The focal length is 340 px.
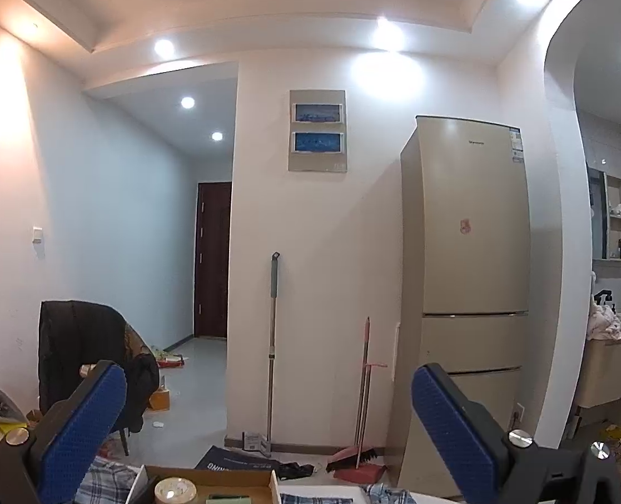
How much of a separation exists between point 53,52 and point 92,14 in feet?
1.22

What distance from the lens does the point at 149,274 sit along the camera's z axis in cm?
328.9

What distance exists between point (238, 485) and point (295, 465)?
1.33 metres

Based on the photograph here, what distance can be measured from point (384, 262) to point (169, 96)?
84.68 inches

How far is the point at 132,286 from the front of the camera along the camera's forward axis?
9.608 ft

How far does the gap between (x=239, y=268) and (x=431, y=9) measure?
1.90 m

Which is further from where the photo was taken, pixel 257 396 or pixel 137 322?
pixel 137 322

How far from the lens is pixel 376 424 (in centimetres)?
174.9

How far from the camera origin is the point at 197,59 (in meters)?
1.93

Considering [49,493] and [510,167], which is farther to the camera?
[510,167]

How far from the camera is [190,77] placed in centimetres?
207.7

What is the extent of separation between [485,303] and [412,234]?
1.567 feet

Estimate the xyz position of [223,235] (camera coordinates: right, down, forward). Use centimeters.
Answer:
(-117.8, -22.8, 455.8)

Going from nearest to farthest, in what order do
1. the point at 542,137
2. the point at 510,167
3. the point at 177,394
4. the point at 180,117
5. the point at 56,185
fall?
the point at 510,167, the point at 542,137, the point at 56,185, the point at 177,394, the point at 180,117

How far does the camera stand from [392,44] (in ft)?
5.92

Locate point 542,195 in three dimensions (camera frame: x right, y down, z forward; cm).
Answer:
(126.1, -31.0, 151.7)

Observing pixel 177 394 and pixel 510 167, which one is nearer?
pixel 510 167

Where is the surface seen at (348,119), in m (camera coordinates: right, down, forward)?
(0.232, -0.762, 1.858)

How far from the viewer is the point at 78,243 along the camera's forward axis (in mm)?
2120

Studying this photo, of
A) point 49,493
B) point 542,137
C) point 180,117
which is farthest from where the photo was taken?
point 180,117

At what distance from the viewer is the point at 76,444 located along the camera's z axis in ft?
0.21

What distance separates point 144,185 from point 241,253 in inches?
77.25

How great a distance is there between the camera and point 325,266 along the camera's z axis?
1.83 m
